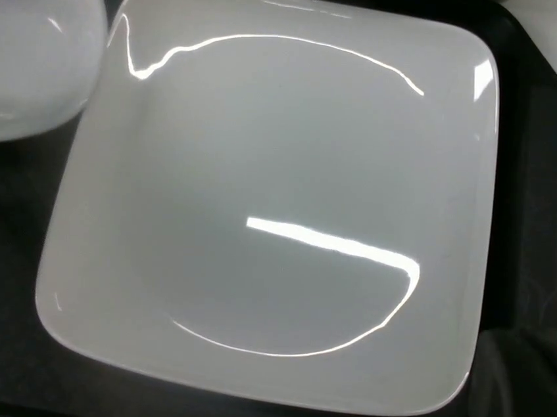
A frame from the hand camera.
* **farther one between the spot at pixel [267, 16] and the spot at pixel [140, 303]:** the spot at pixel [267, 16]
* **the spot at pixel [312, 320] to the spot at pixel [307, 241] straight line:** 0.045 m
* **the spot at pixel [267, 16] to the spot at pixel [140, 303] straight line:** 0.194 m
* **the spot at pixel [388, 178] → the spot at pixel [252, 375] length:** 0.140 m
